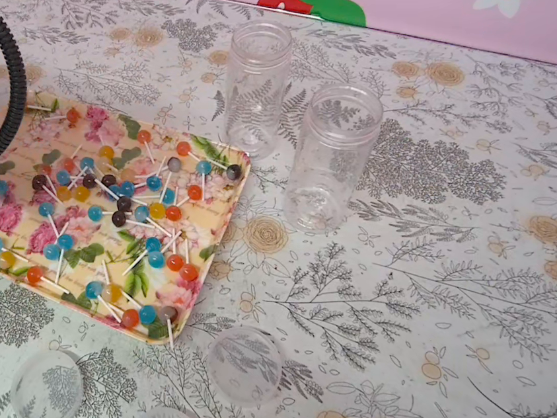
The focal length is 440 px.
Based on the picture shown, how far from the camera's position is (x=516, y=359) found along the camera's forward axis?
405 mm

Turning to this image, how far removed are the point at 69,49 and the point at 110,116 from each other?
0.16 m

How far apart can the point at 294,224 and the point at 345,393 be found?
0.14 metres

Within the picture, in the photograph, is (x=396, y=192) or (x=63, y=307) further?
(x=396, y=192)

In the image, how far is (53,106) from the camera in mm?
481

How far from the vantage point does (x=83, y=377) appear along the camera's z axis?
1.056 ft

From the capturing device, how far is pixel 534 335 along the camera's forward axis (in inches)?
16.52

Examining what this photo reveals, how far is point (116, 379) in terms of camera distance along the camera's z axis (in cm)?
32.8

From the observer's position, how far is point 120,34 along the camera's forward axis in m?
0.59

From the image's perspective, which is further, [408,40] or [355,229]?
[408,40]

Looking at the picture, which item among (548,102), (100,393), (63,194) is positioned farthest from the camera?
(548,102)

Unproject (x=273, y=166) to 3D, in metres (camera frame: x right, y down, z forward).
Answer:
(-0.009, -0.041, 0.483)

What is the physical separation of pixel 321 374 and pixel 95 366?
0.578 ft

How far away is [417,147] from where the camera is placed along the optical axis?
52.4cm

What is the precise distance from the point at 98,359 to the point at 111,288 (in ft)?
0.18

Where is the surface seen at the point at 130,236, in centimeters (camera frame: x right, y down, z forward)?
(-13.8, 2.4, 39.9)

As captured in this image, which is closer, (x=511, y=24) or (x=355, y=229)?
(x=355, y=229)

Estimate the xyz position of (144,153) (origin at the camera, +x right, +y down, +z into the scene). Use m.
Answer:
(-0.143, -0.056, 0.460)

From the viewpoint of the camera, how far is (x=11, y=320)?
33.5 centimetres

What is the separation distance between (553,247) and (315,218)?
0.20 meters

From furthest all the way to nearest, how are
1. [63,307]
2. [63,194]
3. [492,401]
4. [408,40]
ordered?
[408,40] > [63,194] > [492,401] > [63,307]

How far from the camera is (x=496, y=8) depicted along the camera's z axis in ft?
2.07

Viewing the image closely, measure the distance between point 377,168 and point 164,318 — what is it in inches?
10.33
